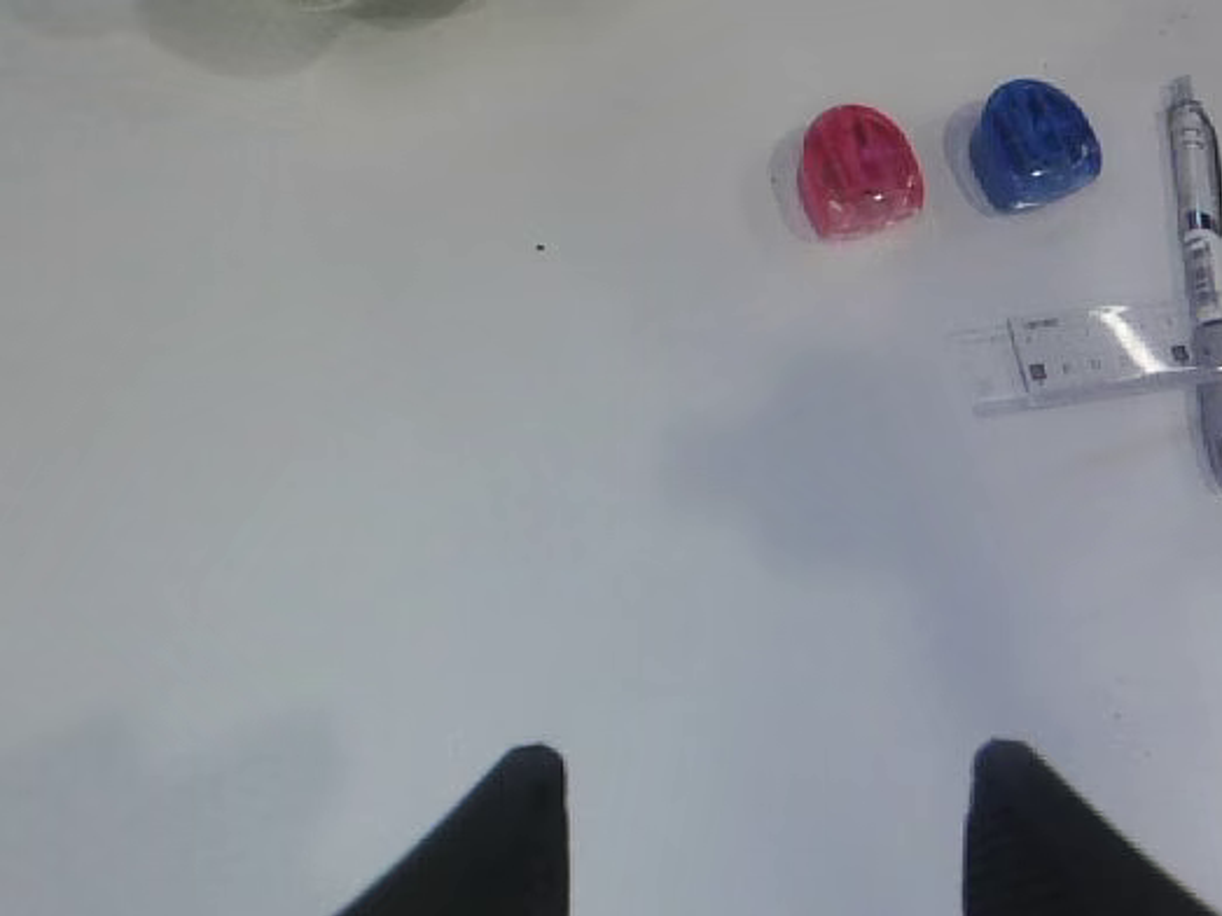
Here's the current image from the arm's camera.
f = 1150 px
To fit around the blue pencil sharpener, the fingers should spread 3.9 cm.
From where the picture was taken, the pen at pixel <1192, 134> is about 39.3 cm away.
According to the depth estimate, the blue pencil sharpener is 37.6 cm from the camera.
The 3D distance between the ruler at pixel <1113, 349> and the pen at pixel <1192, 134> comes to 9.0 cm.
